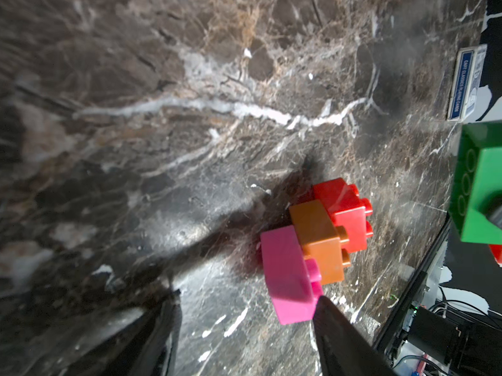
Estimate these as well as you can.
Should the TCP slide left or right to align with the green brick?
right
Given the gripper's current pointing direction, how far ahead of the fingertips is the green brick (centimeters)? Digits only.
4.1
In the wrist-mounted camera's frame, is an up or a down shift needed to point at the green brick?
up
